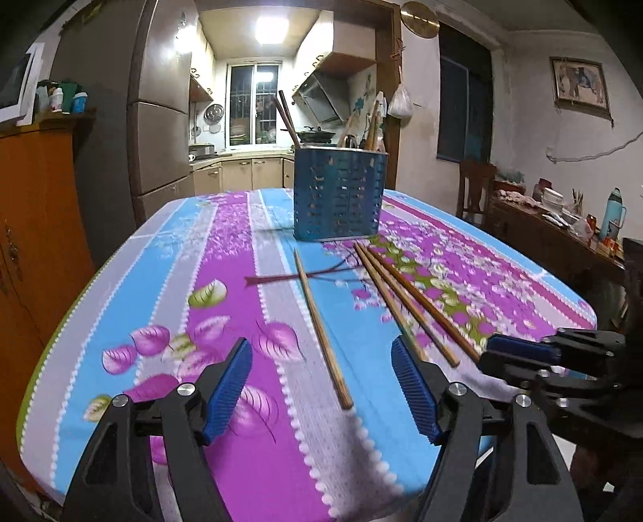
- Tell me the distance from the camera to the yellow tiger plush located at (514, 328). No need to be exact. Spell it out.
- Can't see any yellow tiger plush
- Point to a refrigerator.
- (161, 133)
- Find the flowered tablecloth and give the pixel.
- (225, 281)
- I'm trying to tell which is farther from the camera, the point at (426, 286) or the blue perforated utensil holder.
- The blue perforated utensil holder
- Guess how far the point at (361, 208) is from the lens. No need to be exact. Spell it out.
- Thirty-seven centimetres
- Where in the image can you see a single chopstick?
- (322, 329)
